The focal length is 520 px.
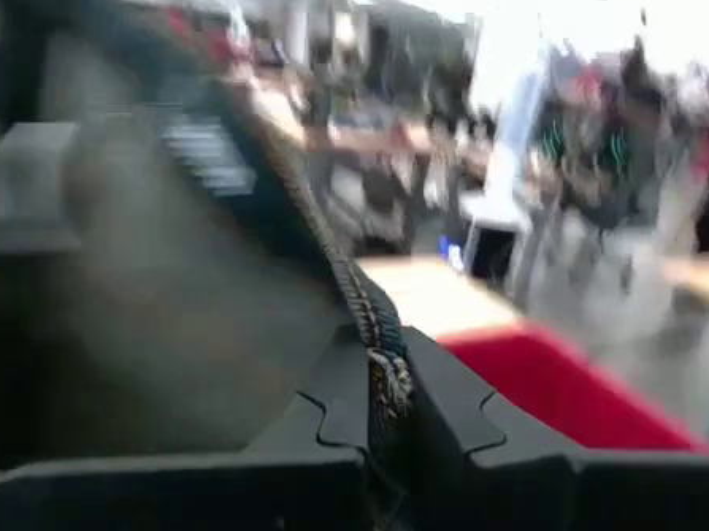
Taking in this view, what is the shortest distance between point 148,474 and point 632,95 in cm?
423.1

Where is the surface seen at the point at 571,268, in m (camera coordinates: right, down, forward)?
(1.569, 0.024, 3.778)

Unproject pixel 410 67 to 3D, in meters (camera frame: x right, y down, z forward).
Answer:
(0.420, -1.519, 3.968)

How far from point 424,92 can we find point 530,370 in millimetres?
3399

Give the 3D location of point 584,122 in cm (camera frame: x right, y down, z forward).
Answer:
(159.6, -99.3, 364.0)

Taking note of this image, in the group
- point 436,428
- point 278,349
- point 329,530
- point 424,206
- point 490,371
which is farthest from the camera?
point 424,206

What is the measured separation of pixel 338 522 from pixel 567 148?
13.175 ft

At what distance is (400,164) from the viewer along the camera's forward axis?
330.9 cm

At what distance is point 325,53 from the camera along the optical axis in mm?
3962

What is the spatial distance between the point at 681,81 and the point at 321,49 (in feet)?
8.358

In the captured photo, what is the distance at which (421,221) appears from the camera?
11.151 feet

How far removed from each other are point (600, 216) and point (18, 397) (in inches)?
159.45

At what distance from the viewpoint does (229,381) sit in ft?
0.442

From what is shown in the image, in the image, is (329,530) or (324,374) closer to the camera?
(329,530)

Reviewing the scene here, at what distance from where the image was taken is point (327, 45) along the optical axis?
3956 mm

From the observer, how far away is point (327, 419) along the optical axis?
0.066 m

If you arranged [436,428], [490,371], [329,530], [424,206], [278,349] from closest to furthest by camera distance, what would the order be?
[329,530] < [436,428] < [278,349] < [490,371] < [424,206]

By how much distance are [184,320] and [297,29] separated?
4238 millimetres

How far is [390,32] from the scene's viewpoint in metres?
3.944

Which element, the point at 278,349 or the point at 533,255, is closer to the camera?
the point at 278,349

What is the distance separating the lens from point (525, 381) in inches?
36.33

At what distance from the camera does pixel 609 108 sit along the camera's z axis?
363.0 centimetres

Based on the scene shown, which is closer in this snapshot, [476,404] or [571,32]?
[476,404]
